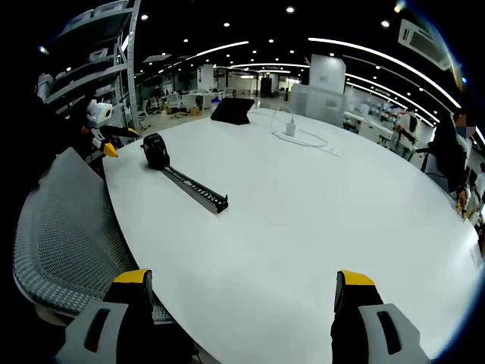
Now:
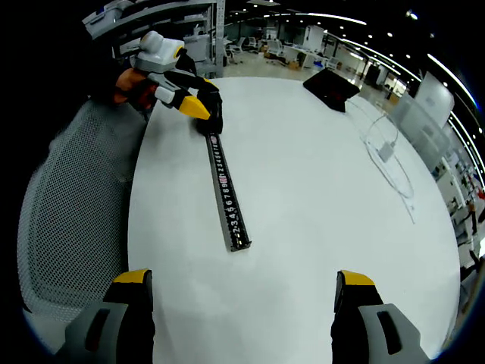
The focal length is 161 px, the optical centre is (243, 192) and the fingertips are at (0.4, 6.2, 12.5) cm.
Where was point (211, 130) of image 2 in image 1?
[162, 164]
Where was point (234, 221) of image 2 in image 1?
[209, 195]
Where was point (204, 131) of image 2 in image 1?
[157, 166]
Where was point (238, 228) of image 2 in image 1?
[214, 197]
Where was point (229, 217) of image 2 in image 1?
[205, 195]
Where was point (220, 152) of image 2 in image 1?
[176, 172]
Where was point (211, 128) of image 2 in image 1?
[162, 163]
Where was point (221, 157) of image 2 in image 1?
[179, 174]
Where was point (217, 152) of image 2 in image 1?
[174, 173]
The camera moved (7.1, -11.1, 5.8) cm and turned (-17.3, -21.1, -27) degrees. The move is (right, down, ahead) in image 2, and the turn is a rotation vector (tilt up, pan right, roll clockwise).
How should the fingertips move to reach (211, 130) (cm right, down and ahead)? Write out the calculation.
Match in image 1: (162, 164)
Lens distortion: too large to triangulate
Depth ≈ 29.9 cm
Right of the camera ≈ -6.4 cm
Down from the camera ≈ -12.3 cm
From the fingertips = (right, down, depth) − fingertips = (-6.4, -12.3, 29.9) − (0.4, 6.2, 12.5) = (-6.8, -18.5, 17.4) cm
If I closed now, would that point be between the fingertips? no
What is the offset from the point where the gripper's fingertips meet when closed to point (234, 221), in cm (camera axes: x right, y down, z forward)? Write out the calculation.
Match in image 1: (209, 195)
Lens distortion: small
Without the rotation = (209, 195) rotated by (17.3, 21.1, 27) degrees = (281, 144)
Parallax in y = 144 − 221 = -77 px
Pixels from centre = 144 − 192 = -48 px
Depth = (focal length × move down − pixels from centre × move ahead) ÷ parallax = (161 × (-11.1) − (-48) × 5.8) ÷ (-77) = (-1787.1 − (-278.4)) ÷ (-77) = -1508.7 ÷ (-77) = 19.6 cm
Right of the camera = (x − centre x) × depth ÷ focal length = (234 − 243) × 19.6 ÷ 161 = -1.1 cm
Down from the camera = (y − centre y) × depth ÷ focal length = (221 − 192) × 19.6 ÷ 161 = 3.5 cm
From the fingertips = (right, down, depth) − fingertips = (-1.1, 3.5, 19.6) − (0.4, 6.2, 12.5) = (-1.5, -2.7, 7.1) cm
If I closed now, would that point be between the fingertips? no
